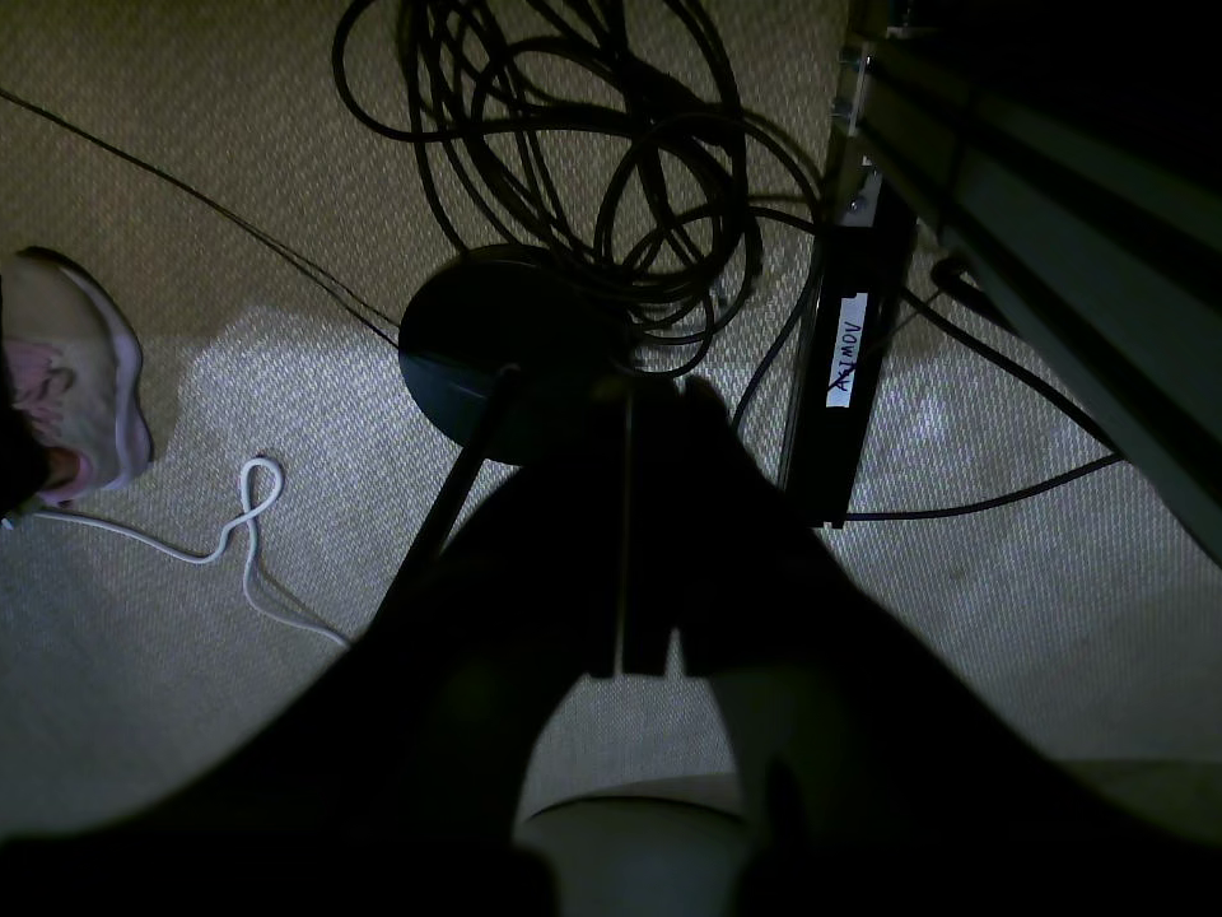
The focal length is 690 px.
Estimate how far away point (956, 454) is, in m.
0.830
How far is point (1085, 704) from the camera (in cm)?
104.2
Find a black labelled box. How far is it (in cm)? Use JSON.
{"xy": [845, 371], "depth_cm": 75.7}
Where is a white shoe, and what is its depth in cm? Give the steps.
Location: (82, 371)
Opposite edges: (57, 254), (96, 490)
Size in pixels = sqrt((96 - 57)**2 + (490 - 254)**2) = 239 px
Actual size ~ 29.5 cm
Distance from the camera = focal length * actual size / size in pixels = 690 * 29.5 / 239 = 85.2 cm
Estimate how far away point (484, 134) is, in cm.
67.8
